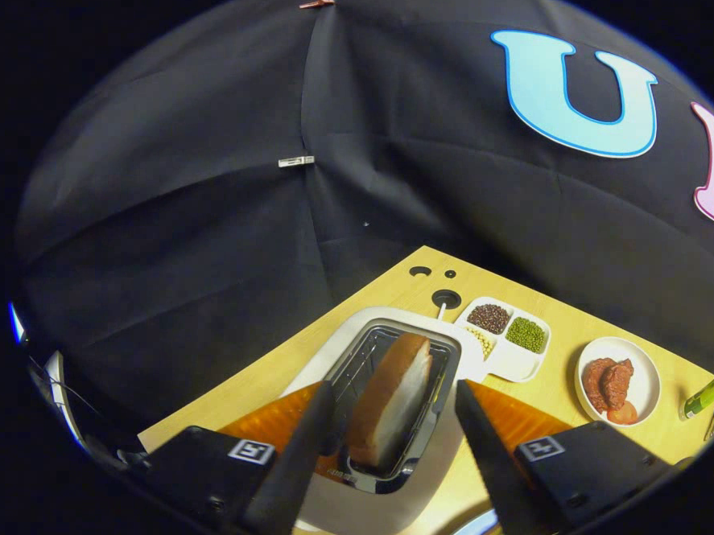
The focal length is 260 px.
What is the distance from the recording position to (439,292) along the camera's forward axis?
0.47 meters

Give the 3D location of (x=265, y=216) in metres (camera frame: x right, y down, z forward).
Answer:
(-0.238, -0.149, 0.639)

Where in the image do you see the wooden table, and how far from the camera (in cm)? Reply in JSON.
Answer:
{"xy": [560, 311], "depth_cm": 39.6}

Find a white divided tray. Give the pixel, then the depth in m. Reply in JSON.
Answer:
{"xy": [521, 366], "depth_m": 0.295}

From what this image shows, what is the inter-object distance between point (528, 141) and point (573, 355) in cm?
45.4

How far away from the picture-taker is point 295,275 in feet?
2.55

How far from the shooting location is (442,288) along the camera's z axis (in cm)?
48.9

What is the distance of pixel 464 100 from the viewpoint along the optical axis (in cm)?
40.0

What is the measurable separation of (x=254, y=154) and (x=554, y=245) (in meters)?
0.70

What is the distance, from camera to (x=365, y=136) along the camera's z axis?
60.8 cm

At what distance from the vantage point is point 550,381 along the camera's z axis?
27.6 centimetres

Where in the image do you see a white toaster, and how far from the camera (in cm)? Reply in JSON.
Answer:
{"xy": [366, 323], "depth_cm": 21.6}

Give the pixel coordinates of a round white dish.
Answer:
[644, 375]

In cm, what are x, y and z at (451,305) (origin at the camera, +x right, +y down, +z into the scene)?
(16.5, 7.6, 44.1)

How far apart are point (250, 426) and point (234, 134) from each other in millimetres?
625

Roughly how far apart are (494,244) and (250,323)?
2.227 ft

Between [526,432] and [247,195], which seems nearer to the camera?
[526,432]

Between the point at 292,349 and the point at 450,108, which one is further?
the point at 450,108

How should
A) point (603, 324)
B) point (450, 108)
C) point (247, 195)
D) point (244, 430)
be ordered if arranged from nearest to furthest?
point (244, 430) < point (603, 324) < point (450, 108) < point (247, 195)

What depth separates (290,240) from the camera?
0.72 meters

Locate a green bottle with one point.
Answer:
(708, 392)

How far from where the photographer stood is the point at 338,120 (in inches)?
23.51
